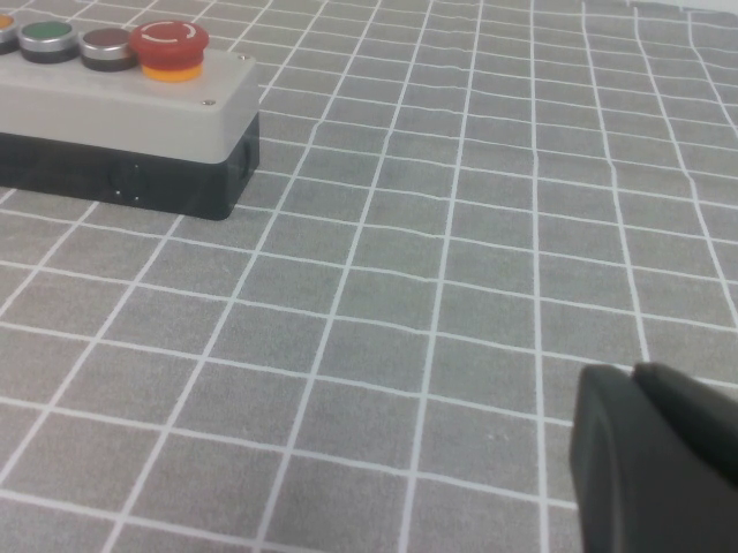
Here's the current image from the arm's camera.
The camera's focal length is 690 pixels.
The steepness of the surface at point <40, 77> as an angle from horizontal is 9°.
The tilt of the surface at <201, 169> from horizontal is 87°.
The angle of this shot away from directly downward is 51°.
